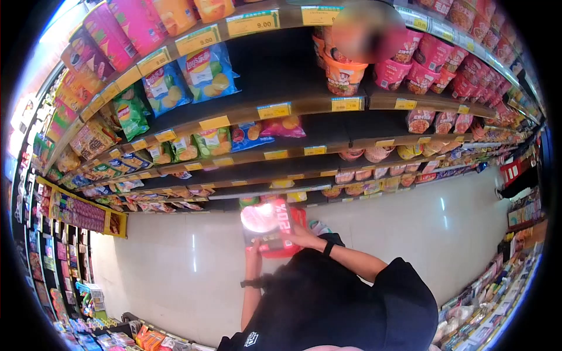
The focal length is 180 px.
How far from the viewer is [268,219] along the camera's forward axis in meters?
0.599

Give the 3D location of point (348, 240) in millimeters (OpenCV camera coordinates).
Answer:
(618, 620, 1448)

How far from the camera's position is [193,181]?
111.4 cm

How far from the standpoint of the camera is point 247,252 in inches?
21.71

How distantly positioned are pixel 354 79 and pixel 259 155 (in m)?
0.476

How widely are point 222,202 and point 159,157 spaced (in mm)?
822

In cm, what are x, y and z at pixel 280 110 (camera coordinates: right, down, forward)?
(0.3, -16.3, 46.0)

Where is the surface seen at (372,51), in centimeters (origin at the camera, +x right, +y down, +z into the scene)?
(22.3, -28.9, 31.6)

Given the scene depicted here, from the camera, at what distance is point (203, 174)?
3.544ft

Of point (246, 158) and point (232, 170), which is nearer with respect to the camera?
point (246, 158)

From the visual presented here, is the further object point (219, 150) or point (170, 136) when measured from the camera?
point (219, 150)

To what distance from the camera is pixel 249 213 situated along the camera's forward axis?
61.0 centimetres

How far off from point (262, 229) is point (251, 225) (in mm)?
41

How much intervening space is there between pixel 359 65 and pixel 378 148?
1.754 ft

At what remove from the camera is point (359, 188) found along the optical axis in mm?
1275

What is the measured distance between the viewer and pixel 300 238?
20.35 inches

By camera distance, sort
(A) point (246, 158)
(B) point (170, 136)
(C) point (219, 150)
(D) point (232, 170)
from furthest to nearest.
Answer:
(D) point (232, 170)
(A) point (246, 158)
(C) point (219, 150)
(B) point (170, 136)

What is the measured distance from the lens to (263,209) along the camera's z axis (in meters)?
0.610

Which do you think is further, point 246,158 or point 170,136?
point 246,158

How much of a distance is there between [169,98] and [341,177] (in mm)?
1041

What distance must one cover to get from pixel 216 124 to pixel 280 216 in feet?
1.160

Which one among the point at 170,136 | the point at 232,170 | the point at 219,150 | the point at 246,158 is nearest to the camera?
the point at 170,136

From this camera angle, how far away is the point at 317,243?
504 millimetres
